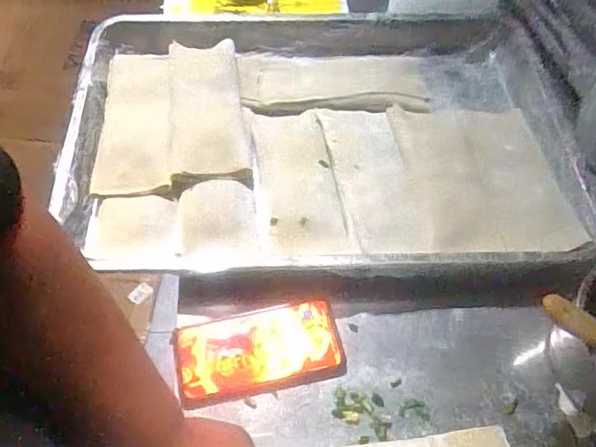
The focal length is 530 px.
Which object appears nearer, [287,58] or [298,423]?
[298,423]

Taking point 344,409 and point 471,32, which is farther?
point 471,32

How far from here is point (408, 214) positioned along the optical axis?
594 millimetres

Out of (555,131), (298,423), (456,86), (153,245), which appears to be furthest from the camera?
(456,86)

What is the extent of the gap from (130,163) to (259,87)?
0.663 feet

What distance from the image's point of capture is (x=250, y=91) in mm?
690

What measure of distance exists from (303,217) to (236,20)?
32.9cm

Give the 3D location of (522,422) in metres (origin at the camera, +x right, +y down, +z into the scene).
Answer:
(0.210, 0.186, 0.507)

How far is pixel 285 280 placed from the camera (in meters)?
0.544

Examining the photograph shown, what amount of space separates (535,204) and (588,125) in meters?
0.123

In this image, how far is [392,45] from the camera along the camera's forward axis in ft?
2.532

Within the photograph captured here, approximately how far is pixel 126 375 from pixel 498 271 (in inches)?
14.92

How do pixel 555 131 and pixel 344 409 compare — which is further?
pixel 555 131

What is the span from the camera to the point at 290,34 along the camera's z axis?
751 mm

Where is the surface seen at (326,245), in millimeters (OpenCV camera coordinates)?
(29, 23, 556)

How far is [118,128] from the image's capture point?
62.9cm

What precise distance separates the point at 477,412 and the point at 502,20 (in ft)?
1.789

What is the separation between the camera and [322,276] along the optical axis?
0.540 metres

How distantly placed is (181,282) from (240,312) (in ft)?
0.241

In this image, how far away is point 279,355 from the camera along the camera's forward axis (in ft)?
1.699

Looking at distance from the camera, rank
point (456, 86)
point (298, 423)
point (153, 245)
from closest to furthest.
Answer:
point (298, 423)
point (153, 245)
point (456, 86)

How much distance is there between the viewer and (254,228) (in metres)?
0.577

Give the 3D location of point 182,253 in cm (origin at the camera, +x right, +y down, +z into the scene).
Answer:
(-12.3, 3.2, 56.2)
